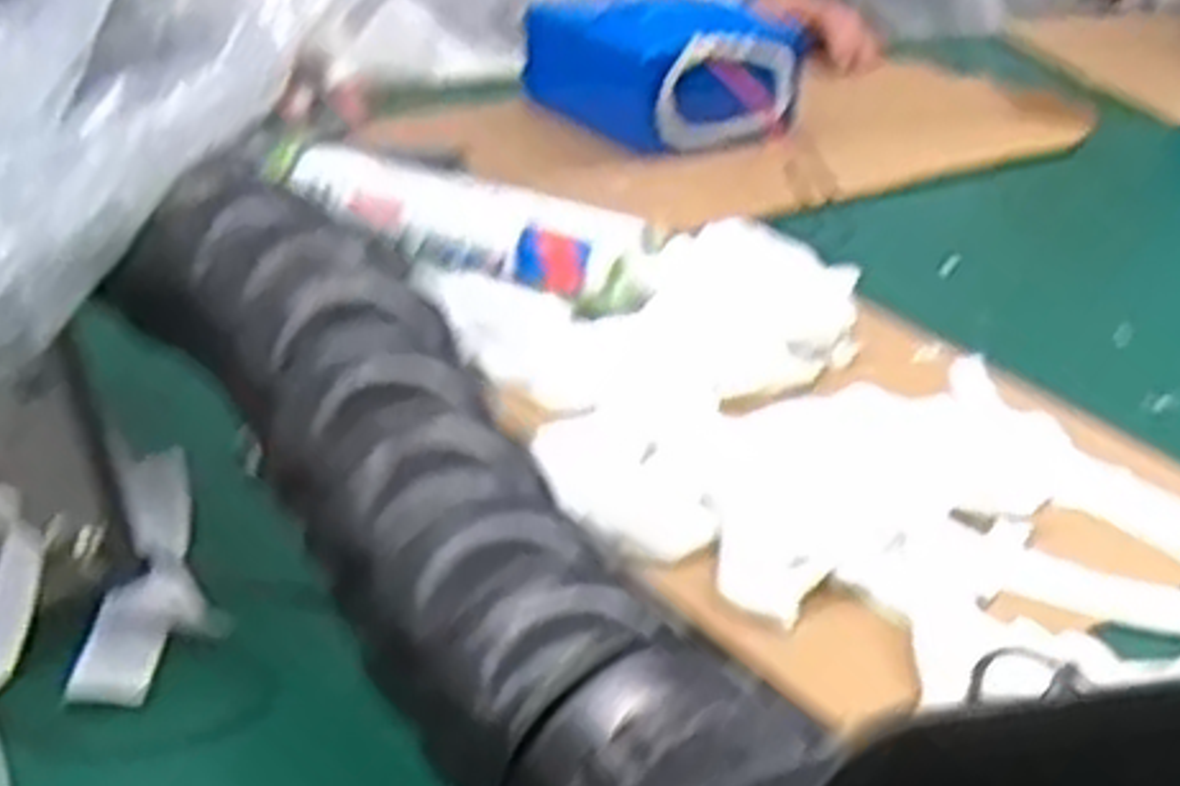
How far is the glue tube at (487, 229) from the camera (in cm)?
83.4
